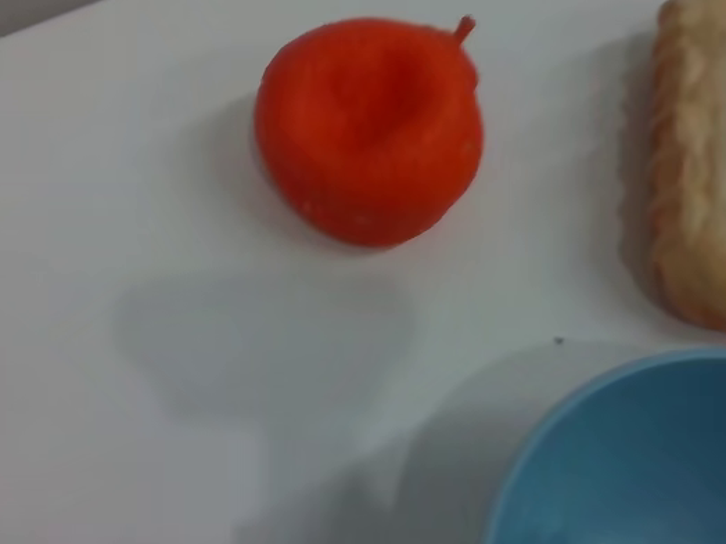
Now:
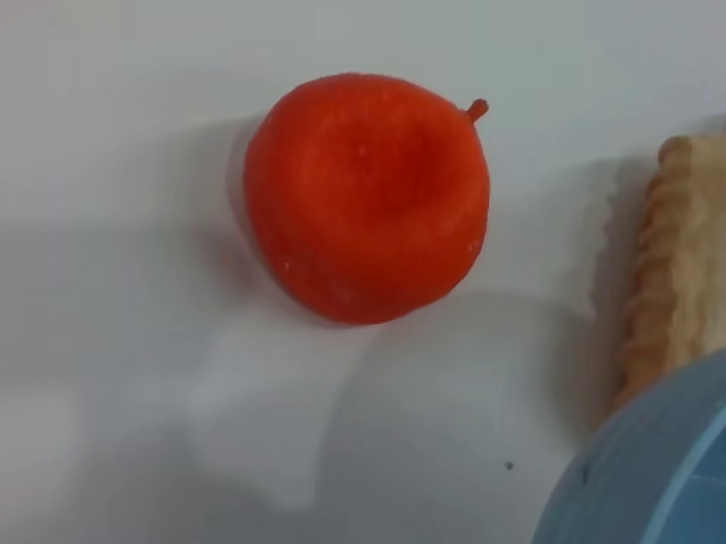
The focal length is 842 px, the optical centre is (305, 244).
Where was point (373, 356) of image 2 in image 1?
[410, 272]
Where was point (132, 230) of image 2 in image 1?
[176, 212]
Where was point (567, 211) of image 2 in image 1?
[579, 99]
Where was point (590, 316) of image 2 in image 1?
[619, 190]
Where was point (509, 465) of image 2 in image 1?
[558, 340]
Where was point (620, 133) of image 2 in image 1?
[622, 13]
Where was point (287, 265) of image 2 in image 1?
[307, 207]
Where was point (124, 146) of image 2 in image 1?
[156, 144]
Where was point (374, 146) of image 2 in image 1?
[355, 82]
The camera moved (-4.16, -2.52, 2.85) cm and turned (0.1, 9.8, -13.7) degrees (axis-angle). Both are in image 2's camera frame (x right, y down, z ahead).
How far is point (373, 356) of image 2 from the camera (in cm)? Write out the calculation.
Match in image 1: (410, 272)
Lens distortion: small
Without the rotation = (410, 272) rotated by (-0.1, -9.8, 13.7) degrees = (257, 280)
Shift in x = 257 - 373 = -116 px
Pixels from centre = 257 - 305 = -48 px
Depth = (focal length * move right - pixels from centre * move ahead) / shift = (842 * (-4.16) - (-48) * 2.85) / (-116) = (-3502.72 - (-136.8)) / (-116) = -3365.92 / (-116) = 29.0 cm
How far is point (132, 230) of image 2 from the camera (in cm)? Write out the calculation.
Match in image 1: (176, 212)
Lens distortion: small
Without the rotation = (176, 212) rotated by (-0.1, -9.8, 13.7) degrees = (36, 164)
Shift in x = 36 - 132 = -96 px
Pixels from centre = 36 - 305 = -269 px
Depth = (focal length * move right - pixels from centre * move ahead) / shift = (842 * (-4.16) - (-269) * 2.85) / (-96) = (-3502.72 - (-766.65)) / (-96) = -2736.07 / (-96) = 28.5 cm
